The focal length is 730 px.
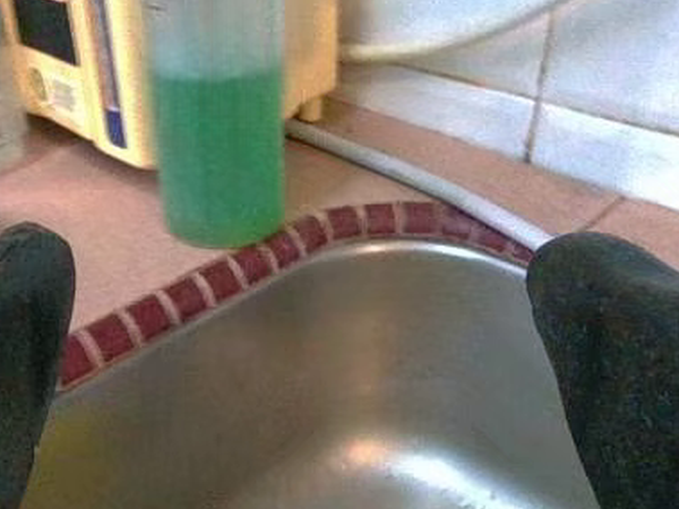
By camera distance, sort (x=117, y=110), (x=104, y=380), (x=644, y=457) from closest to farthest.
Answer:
(x=644, y=457) < (x=104, y=380) < (x=117, y=110)

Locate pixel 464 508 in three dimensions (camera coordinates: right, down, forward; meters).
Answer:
(0.063, 0.130, 0.387)

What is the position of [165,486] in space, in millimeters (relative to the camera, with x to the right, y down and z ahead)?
(-78, 103, 319)

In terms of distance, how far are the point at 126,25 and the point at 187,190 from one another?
0.079 metres

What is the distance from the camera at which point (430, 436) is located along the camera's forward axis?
394 mm

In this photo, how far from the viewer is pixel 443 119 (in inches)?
17.06

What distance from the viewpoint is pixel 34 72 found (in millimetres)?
385

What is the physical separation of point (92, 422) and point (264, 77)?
0.154m

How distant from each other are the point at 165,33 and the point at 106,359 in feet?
0.428

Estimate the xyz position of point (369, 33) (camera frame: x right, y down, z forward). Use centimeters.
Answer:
(1.8, -13.7, 44.3)

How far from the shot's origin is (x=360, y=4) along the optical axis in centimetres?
44.1

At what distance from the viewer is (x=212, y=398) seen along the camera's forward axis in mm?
324

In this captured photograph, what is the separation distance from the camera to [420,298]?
361 mm

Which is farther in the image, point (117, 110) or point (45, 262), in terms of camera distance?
point (117, 110)

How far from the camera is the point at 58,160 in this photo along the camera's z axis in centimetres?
39.9

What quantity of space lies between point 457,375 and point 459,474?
0.058m

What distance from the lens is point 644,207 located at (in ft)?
1.201

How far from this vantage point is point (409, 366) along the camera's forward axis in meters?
0.378

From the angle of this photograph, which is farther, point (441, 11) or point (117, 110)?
point (441, 11)

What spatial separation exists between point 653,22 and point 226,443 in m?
0.275

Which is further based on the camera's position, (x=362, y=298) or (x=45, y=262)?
(x=362, y=298)

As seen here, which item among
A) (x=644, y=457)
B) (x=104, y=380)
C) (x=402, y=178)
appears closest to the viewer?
(x=644, y=457)

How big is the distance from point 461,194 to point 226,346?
0.444 feet
